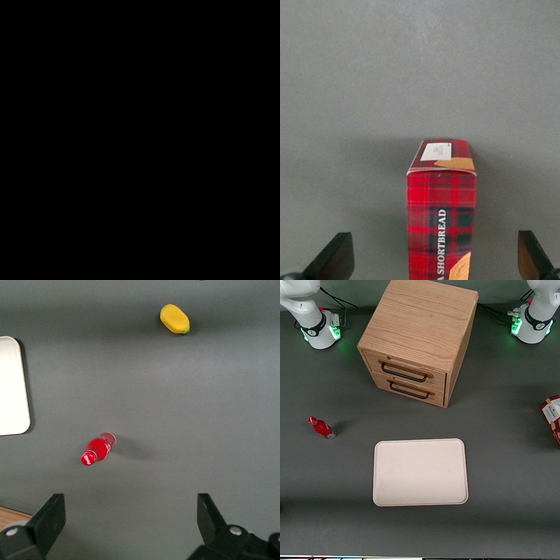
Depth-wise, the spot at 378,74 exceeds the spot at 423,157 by 0.06 m.
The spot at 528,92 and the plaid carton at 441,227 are 0.15 m apart.
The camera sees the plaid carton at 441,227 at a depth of 0.17 m.
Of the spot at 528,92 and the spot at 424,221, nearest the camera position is the spot at 424,221.
